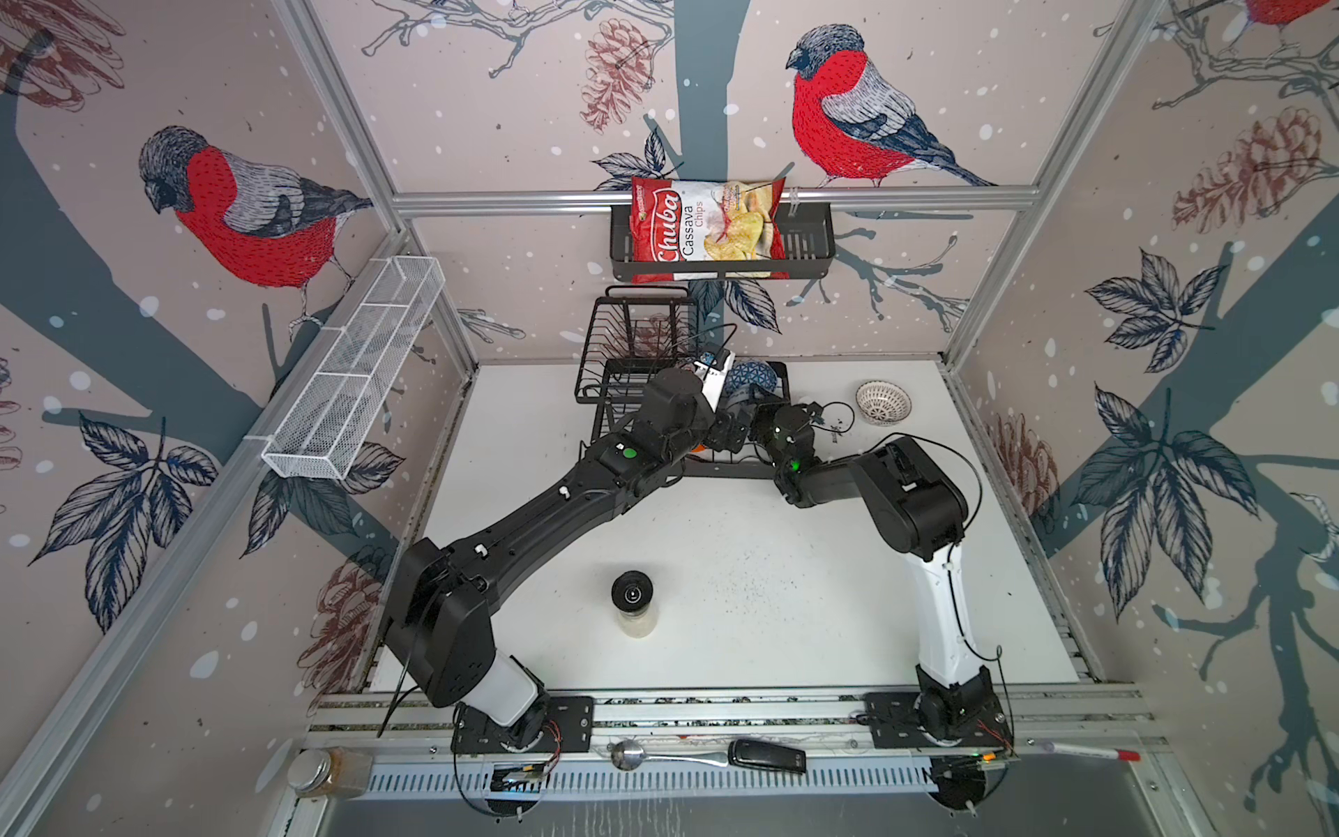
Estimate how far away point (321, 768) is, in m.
0.621
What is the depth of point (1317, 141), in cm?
54.0
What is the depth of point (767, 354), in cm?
128.1
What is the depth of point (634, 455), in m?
0.583
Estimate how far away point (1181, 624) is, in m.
0.700
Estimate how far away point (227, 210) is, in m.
0.647
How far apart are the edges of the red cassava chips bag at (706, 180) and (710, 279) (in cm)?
16.8
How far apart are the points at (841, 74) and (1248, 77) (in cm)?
50.3
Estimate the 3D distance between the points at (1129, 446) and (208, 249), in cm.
129.8
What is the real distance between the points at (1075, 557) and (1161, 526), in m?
0.201
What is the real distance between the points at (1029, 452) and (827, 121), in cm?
74.5
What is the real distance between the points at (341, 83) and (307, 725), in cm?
98.6
